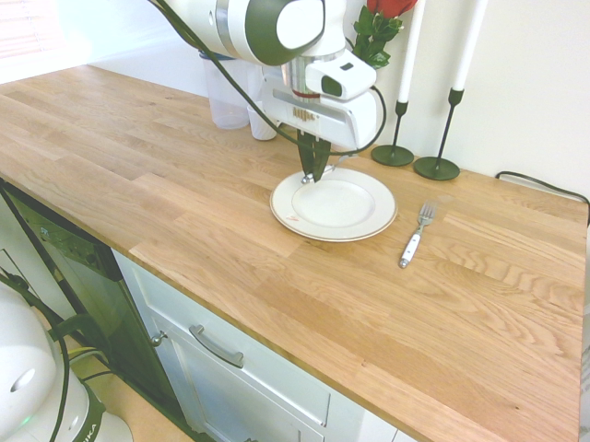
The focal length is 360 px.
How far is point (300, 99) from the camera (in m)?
0.530
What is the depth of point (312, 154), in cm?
59.3
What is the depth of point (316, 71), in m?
0.454
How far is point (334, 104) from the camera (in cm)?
48.6
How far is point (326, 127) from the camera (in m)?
0.519
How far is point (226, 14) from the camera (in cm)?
36.7
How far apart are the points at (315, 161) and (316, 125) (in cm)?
7.1
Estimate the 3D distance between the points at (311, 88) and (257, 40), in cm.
12.3
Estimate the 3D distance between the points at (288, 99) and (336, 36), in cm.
12.5
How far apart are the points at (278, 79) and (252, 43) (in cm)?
17.1
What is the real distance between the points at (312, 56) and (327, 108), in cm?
7.5
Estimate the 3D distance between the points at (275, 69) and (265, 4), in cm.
20.1
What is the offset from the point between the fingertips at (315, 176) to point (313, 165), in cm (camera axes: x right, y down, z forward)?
-0.5, -1.5, -2.9
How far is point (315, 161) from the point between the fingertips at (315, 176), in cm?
4.2
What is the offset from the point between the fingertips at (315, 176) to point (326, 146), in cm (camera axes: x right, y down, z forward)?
1.4, -4.0, -5.5
